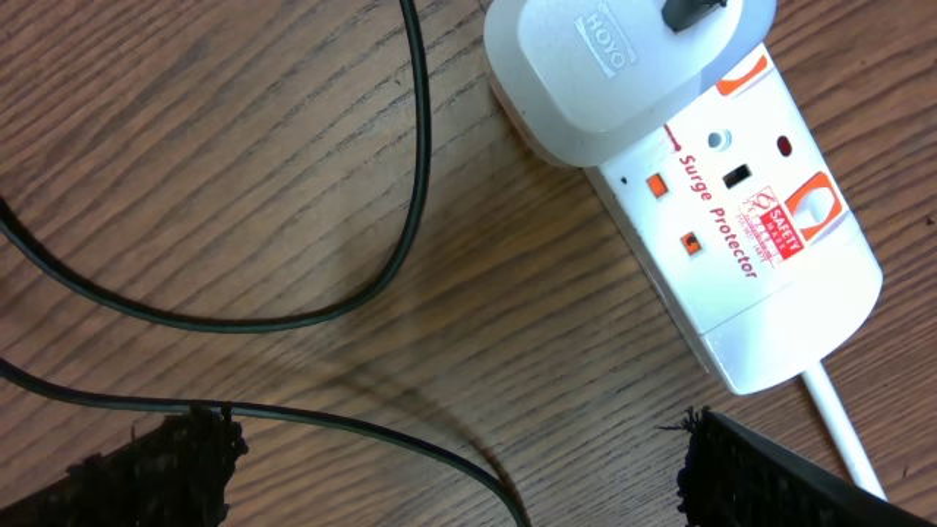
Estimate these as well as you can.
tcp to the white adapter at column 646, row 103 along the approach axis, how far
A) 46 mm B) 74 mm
A
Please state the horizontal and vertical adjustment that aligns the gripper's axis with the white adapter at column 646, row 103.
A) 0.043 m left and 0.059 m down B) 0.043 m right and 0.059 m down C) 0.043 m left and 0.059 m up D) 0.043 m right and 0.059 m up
D
